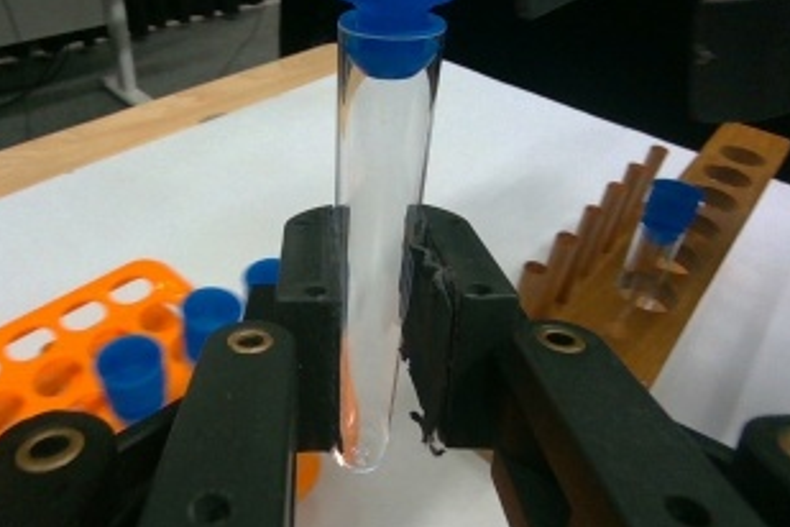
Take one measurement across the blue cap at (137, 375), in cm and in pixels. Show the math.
Physical size ~ 1.3 cm
Opposite edges: (103, 387), (161, 368)
Size in pixels = sqrt((161 - 103)**2 + (387 - 368)**2) = 61 px
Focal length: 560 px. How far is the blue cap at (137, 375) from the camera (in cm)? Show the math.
Distance from the camera = focal length * physical size / size in pixels = 560 * 1.3 / 61 = 11.9 cm
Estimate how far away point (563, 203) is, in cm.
40.5
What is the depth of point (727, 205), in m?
0.262
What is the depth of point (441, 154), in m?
0.449
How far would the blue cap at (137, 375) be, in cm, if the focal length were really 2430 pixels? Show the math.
Distance from the camera = focal length * physical size / size in pixels = 2430 * 1.3 / 61 = 51.8 cm
